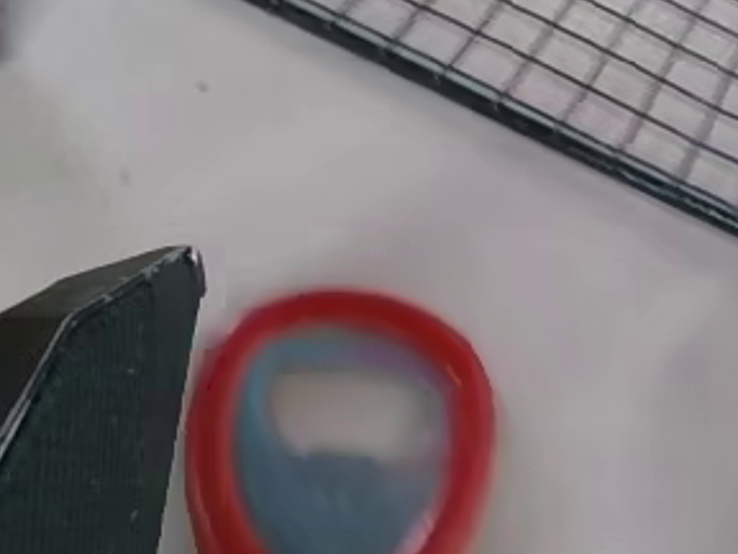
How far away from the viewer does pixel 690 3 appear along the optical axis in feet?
0.744

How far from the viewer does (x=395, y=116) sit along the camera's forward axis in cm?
19.9

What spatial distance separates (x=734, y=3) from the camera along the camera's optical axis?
0.228 metres

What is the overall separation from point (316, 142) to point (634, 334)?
0.228ft

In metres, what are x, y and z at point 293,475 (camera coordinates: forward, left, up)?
(0.149, 0.010, -0.028)

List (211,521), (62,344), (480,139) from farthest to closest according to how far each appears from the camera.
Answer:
(480,139) > (211,521) > (62,344)

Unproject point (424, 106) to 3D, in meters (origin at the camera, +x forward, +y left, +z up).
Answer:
(0.202, -0.012, 0.035)

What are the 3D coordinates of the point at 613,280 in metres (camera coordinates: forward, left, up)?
(0.180, -0.045, -0.001)

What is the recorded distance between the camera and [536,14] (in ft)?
0.724

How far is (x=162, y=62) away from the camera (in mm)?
202

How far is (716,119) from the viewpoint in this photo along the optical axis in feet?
0.679

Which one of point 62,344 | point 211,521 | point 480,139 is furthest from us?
point 480,139

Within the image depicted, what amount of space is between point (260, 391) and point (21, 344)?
0.080 meters

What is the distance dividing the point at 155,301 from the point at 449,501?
0.229ft

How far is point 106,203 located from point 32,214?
0.041 feet

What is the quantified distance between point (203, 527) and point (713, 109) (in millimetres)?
136

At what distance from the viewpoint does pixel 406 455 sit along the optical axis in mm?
153

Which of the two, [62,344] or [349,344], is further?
[349,344]

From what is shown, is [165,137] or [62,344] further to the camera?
[165,137]

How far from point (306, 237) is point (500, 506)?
0.189 feet

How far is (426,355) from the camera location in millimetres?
163

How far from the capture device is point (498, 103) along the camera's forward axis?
204 mm

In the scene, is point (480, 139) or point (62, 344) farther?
point (480, 139)
